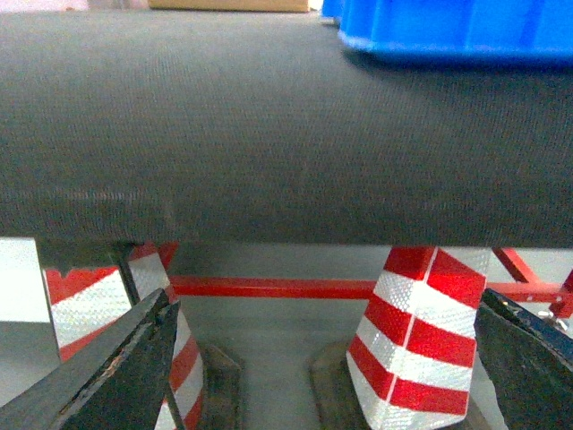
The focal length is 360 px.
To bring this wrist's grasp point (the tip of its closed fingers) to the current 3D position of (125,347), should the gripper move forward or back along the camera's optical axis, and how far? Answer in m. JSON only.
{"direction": "back", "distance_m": 0.024}

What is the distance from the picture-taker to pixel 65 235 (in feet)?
0.537

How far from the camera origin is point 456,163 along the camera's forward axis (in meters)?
0.159

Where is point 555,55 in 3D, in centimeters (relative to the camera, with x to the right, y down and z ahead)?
(12.7, -8.2, 17.5)

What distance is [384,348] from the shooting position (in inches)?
25.70

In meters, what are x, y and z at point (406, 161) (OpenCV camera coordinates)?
(0.049, -0.027, 0.159)

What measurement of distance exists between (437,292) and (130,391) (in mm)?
559

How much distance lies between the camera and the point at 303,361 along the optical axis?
0.937m

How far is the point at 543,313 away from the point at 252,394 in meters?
0.878

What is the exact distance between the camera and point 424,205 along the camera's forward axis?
0.157 meters

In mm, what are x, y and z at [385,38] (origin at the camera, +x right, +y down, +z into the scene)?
(46, -94, 183)

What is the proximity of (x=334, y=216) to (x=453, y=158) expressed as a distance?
5.9 cm

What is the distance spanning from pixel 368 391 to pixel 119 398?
0.721 m

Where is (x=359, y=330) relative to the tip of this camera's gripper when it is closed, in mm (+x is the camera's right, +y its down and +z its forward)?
(128, 204, 666)

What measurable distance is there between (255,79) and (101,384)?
165 millimetres

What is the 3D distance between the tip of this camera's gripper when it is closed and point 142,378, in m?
0.048

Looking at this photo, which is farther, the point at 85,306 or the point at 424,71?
the point at 85,306

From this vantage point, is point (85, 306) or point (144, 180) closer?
point (144, 180)

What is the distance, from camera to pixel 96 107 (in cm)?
17.6

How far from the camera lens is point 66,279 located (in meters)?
0.474

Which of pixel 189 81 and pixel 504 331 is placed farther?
pixel 189 81

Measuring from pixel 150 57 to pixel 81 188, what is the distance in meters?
0.107

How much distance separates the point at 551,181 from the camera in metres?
0.156

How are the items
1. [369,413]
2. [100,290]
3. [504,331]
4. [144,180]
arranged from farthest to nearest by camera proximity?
[369,413] → [100,290] → [144,180] → [504,331]

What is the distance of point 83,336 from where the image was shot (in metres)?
0.502

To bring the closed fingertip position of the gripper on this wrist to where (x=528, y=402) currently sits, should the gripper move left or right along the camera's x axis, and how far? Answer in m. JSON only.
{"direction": "right", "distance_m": 0.044}

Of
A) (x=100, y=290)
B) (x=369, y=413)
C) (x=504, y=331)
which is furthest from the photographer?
(x=369, y=413)
